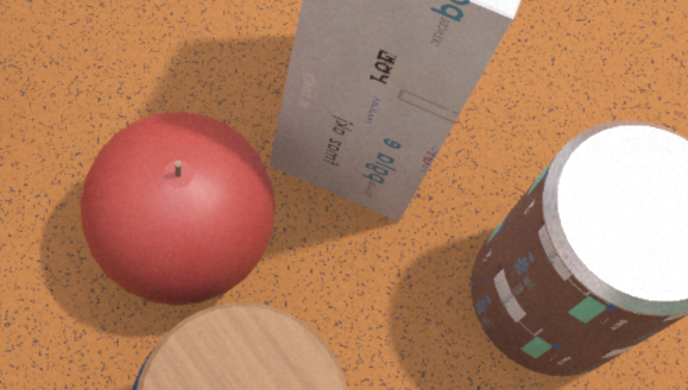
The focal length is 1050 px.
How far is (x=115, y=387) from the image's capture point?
436 mm

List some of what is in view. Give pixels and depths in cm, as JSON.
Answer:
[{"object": "box", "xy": [412, 2], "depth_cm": 32.8}, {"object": "can", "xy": [607, 249], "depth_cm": 37.0}]

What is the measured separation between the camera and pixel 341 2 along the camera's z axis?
0.343 metres

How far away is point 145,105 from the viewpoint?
485 mm

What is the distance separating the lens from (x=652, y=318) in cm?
37.1

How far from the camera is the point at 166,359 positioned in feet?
1.130

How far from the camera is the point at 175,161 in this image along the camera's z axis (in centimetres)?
39.8

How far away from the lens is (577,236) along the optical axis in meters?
0.370
